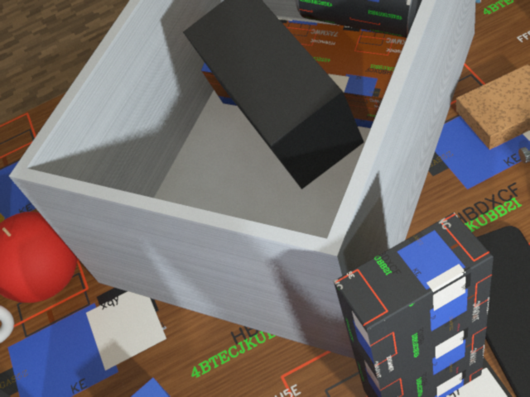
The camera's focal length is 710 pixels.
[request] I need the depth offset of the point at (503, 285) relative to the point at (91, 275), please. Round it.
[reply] -10 cm
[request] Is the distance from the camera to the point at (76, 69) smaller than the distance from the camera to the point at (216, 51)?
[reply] no
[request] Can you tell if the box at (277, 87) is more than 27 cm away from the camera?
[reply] yes
